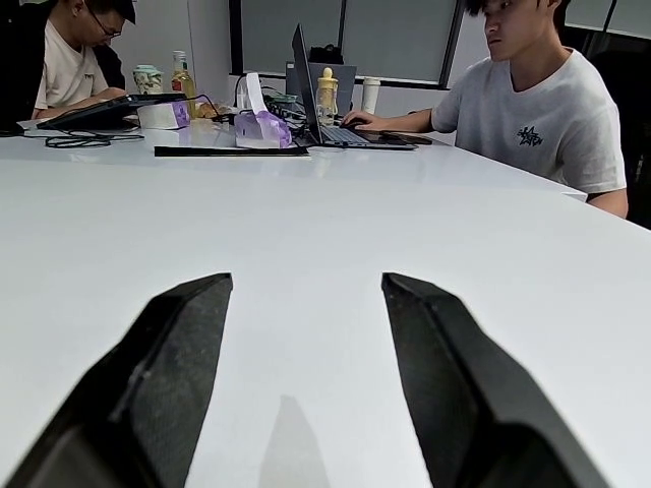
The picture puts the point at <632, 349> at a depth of 6.7 inches.
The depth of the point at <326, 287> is 7.8 inches.
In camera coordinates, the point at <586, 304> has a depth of 8.1 inches.
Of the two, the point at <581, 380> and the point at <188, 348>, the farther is the point at <581, 380>.
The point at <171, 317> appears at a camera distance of 2.6 inches.
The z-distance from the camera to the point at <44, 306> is 6.6 inches.
